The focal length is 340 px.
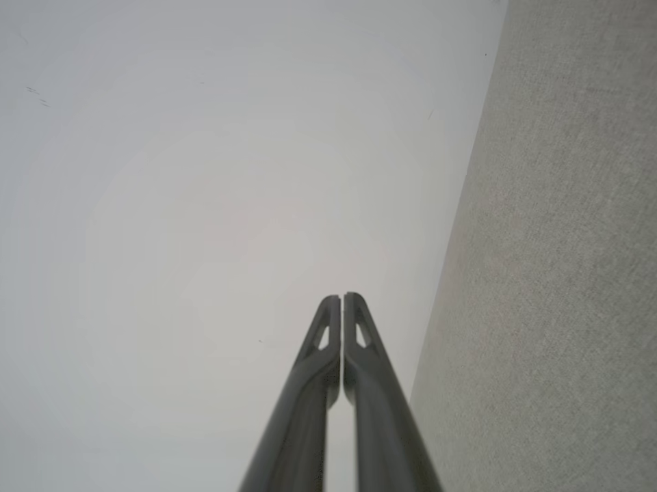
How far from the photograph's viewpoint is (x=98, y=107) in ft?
1.54

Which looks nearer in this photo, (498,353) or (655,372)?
(655,372)

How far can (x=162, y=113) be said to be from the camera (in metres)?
0.48

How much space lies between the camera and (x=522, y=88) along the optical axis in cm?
25.8

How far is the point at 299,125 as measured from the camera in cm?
49.4

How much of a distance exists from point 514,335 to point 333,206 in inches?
13.73

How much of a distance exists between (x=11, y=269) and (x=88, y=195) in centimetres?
19.9

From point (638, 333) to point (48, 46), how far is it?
66.4cm

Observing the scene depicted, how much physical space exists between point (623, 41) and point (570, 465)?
0.23 meters

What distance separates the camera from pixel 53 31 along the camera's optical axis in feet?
1.41

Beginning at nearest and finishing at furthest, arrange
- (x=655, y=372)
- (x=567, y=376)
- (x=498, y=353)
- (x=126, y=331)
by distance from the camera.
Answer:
(x=655, y=372) → (x=567, y=376) → (x=498, y=353) → (x=126, y=331)

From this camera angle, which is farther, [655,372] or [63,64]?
[63,64]

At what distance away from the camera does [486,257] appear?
0.992 ft

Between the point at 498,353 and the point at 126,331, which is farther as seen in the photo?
the point at 126,331

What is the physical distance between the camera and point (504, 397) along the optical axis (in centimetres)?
26.3

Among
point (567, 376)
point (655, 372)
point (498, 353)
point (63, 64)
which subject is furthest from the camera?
point (63, 64)

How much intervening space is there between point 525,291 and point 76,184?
1.976ft

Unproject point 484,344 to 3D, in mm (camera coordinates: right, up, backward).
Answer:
(140, -88, -298)

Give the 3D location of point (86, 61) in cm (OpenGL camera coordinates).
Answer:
(-32.6, 24.9, -44.5)

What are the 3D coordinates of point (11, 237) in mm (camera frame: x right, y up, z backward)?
(-507, 14, -531)

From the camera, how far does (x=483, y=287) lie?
0.30 meters

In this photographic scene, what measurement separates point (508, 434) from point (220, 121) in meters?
0.50

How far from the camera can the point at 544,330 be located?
0.711ft
